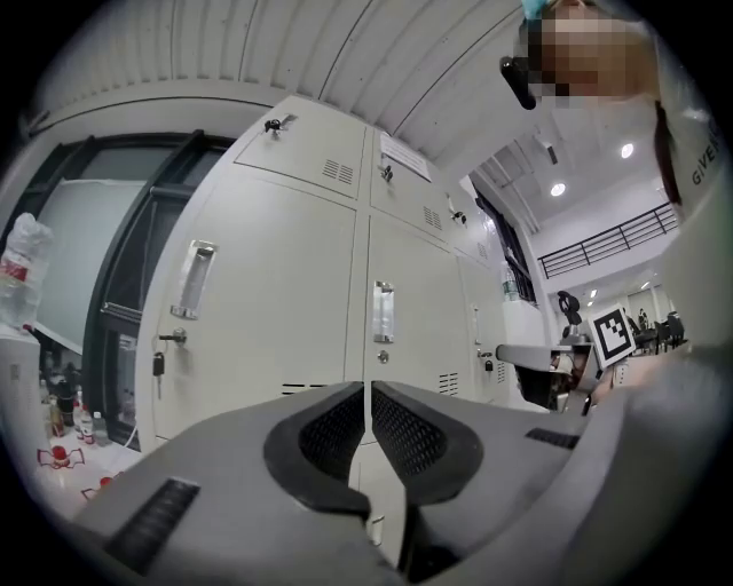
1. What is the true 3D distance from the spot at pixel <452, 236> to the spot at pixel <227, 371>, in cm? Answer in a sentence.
The distance of the spot at pixel <452, 236> from the spot at pixel <227, 371> is about 62.3cm.
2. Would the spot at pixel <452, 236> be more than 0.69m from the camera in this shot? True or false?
false
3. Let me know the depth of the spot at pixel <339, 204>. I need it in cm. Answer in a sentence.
Looking through the camera, the spot at pixel <339, 204> is about 32.0cm away.
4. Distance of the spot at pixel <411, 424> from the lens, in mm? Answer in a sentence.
The spot at pixel <411, 424> is at a depth of 68mm.
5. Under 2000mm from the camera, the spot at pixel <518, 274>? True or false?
false
